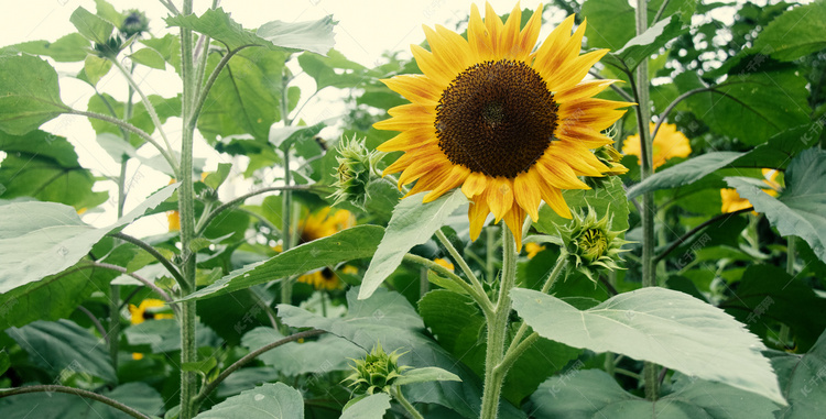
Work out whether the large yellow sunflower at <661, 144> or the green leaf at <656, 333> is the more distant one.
the large yellow sunflower

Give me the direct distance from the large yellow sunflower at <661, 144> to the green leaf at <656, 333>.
922 mm

